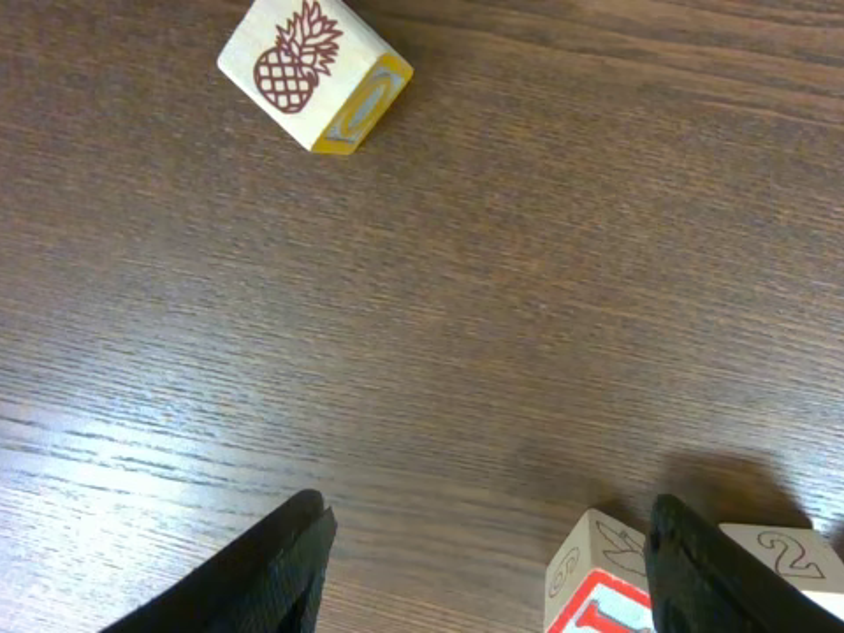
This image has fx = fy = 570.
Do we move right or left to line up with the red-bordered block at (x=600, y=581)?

right

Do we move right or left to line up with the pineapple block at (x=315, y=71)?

left

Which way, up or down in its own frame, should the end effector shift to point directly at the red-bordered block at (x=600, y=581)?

down

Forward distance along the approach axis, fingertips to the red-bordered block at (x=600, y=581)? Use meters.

0.039

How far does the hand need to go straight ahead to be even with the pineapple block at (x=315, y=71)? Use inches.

2.8

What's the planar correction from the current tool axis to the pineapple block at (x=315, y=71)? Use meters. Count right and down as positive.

-0.039, -0.068

